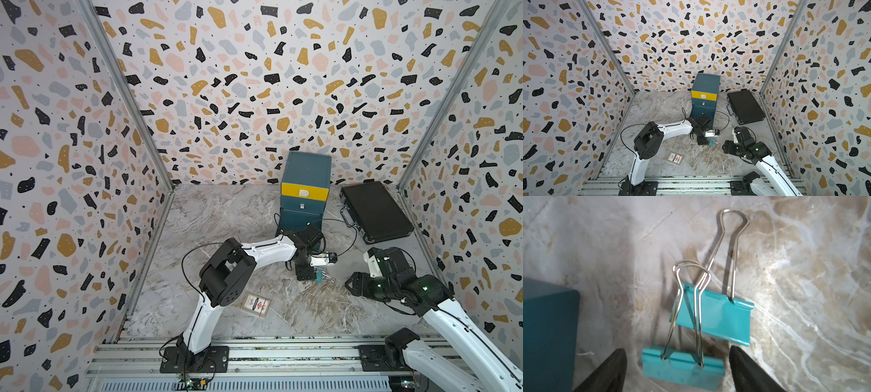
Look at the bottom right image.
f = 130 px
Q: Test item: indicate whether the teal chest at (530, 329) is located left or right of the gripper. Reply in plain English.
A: The teal chest at (530, 329) lies to the gripper's left.
